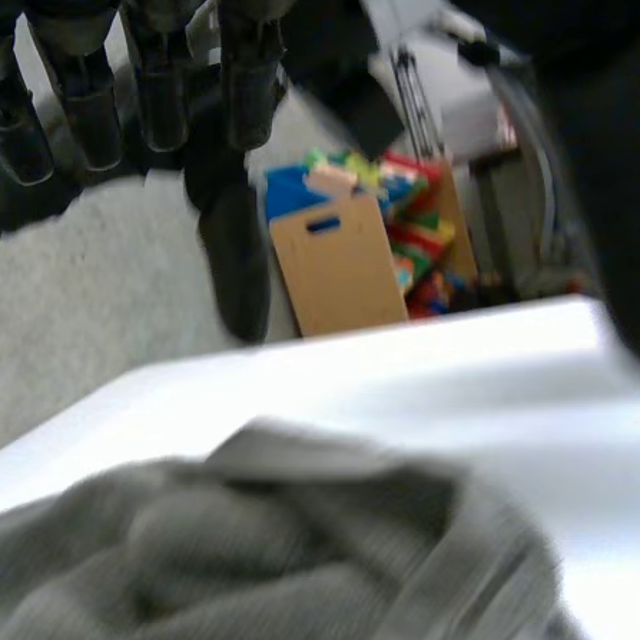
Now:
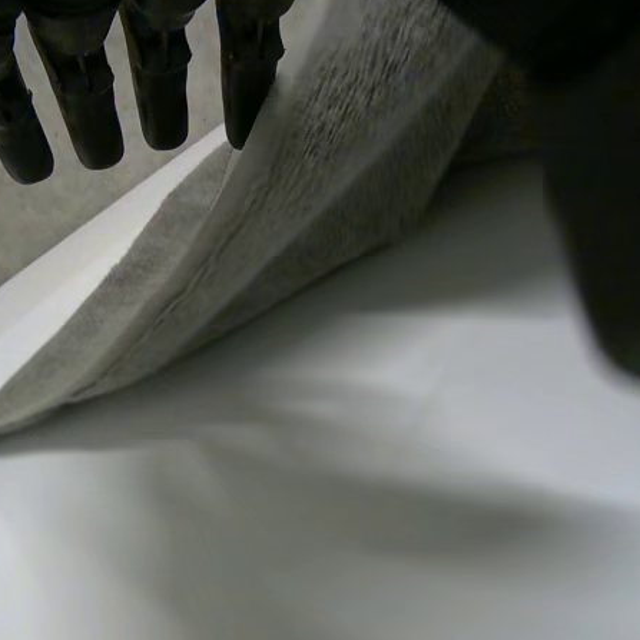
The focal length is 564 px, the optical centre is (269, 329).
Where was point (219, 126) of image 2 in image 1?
[23, 437]
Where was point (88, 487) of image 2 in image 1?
out of view
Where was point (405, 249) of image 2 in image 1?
out of view
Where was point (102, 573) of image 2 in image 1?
out of view
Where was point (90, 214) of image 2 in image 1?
out of view
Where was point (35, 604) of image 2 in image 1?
out of view
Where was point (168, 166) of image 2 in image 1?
out of view
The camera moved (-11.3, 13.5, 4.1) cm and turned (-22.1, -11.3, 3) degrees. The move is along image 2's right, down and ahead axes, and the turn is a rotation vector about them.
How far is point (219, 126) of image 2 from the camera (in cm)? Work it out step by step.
Match in image 1: (23, 437)
Lens distortion: small
Without the rotation = (23, 437) rotated by (22.1, 11.3, -3) degrees = (148, 225)
Shift in y = 225 - 126 = 99 px
Pixels from centre = 225 - 329 = -104 px
Depth = (focal length * move down - pixels from centre * move ahead) / shift = (564 * 13.5 - (-104) * 4.1) / 99 = (7614 - (-426.4)) / 99 = 8040.4 / 99 = 81.2 cm
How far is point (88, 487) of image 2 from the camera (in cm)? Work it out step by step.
Match in image 1: out of view, so can't triangulate
Depth ≈ 22.0 cm
